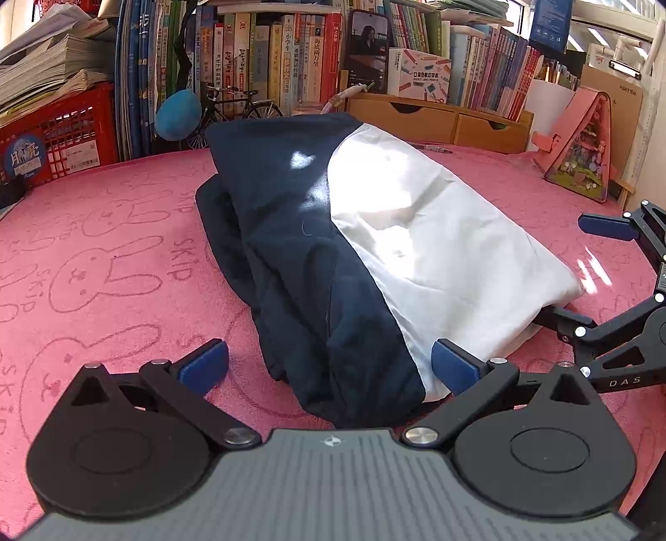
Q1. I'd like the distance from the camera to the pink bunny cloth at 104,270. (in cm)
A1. 19.2 centimeters

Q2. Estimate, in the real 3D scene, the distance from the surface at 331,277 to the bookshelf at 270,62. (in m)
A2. 0.464 meters

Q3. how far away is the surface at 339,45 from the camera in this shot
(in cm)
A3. 40.6 centimeters

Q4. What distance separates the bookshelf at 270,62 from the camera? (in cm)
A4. 43.2 centimeters

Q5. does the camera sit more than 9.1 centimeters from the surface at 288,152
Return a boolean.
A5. True

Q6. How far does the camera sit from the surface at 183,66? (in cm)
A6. 34.4 centimeters

